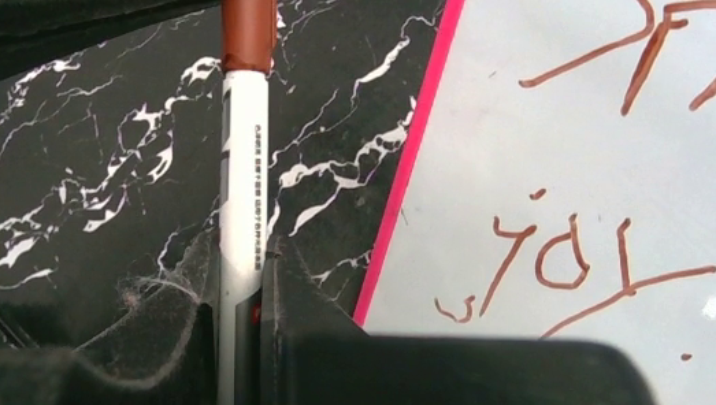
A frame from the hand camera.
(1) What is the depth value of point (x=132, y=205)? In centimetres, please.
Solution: 37.3 centimetres
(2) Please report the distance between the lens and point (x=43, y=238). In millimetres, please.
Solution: 364 millimetres
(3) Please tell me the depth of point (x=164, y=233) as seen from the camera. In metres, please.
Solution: 0.368 metres
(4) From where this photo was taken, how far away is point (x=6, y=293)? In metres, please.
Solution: 0.351 metres
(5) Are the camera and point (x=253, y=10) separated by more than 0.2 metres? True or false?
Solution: False
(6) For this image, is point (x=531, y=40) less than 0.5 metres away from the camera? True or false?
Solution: True
